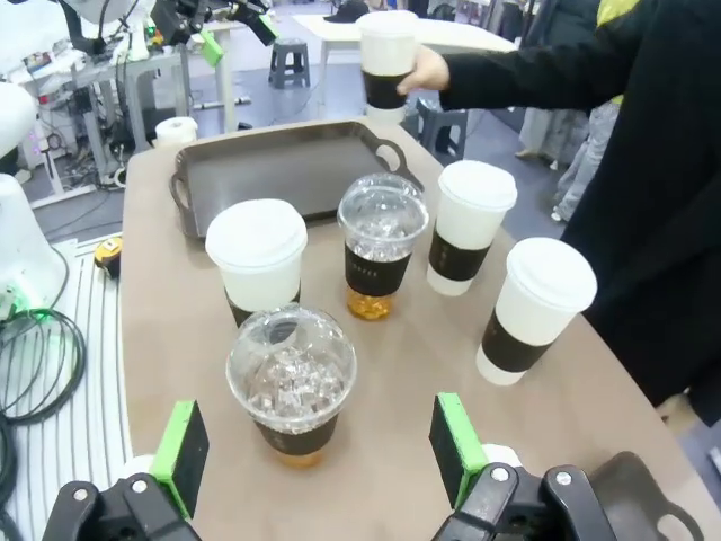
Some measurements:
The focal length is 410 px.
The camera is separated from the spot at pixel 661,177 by 41 cm.
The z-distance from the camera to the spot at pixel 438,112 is 217 cm.
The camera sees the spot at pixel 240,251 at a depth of 32 cm.
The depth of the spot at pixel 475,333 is 49 cm.
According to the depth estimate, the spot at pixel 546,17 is 206 cm from the camera.
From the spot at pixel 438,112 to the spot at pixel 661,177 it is 195 cm.
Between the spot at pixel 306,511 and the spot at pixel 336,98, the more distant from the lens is the spot at pixel 336,98.
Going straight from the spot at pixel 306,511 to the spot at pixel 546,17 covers 288 cm.
